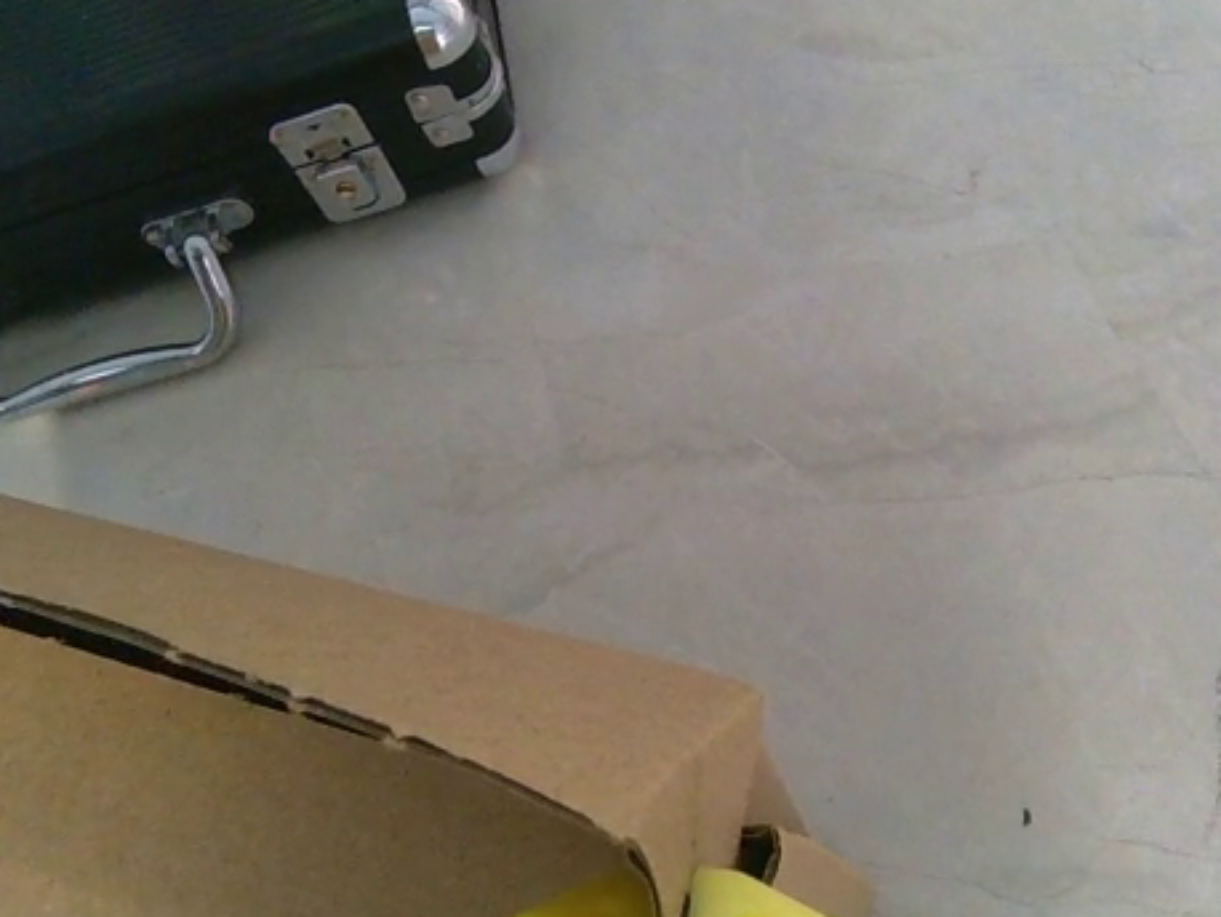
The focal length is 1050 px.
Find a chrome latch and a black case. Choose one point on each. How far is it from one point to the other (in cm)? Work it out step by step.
Chrome latch: pixel (339, 163), depth ≈ 31.3 cm
Black case: pixel (57, 75), depth ≈ 31.0 cm
Offset across the image ≈ 8.8 cm
Depth offset = 31.3 - 31.0 = 0.3 cm
Total distance = sqrt(offset across the image^2 + depth offset^2) = sqrt(8.8^2 + 0.3^2) = 8.8 cm
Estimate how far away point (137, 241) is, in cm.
32.9
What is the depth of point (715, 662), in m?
0.260
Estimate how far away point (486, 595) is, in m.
0.282
